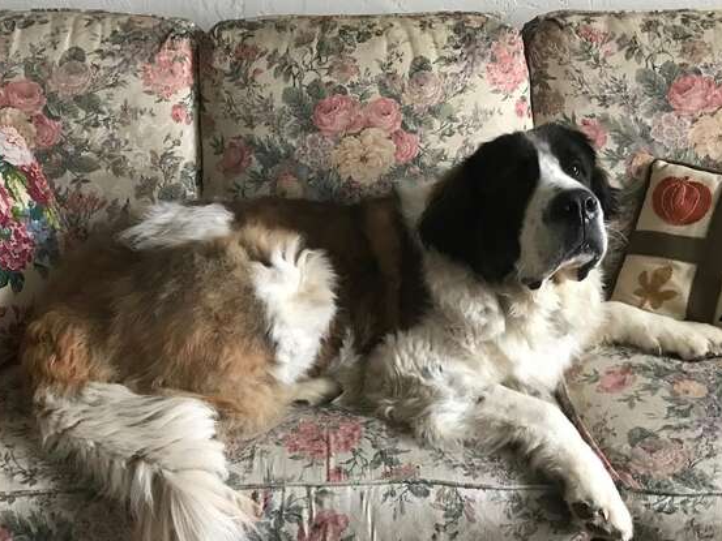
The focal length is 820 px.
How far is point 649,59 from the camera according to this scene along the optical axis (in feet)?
7.38

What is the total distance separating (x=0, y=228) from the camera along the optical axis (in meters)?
1.88

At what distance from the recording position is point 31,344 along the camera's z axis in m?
1.68

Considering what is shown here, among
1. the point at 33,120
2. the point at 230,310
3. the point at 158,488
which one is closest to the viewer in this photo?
the point at 158,488

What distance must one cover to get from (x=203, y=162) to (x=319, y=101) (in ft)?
1.24

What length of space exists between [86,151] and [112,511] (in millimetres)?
1072

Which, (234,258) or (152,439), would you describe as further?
(234,258)

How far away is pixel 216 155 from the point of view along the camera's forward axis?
225 centimetres

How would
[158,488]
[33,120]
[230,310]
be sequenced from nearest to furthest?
[158,488]
[230,310]
[33,120]

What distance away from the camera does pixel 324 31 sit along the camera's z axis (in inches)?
87.6

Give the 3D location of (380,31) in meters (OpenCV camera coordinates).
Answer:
(0.05, -0.65, 2.23)

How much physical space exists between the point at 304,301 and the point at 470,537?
63 centimetres

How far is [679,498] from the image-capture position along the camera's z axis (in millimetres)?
1485

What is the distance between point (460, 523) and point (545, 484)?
0.58ft

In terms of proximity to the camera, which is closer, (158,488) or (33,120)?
(158,488)

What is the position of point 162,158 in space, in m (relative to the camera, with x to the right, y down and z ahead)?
(-0.53, -0.30, 2.20)

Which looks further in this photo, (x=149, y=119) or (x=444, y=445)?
(x=149, y=119)

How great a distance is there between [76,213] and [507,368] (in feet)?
3.95

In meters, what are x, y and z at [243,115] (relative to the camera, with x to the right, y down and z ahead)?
(-0.32, -0.42, 2.20)

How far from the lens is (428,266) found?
6.20 ft

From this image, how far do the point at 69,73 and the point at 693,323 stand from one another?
1.72m

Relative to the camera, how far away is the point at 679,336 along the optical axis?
1952mm

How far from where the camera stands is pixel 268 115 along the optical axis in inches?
86.1
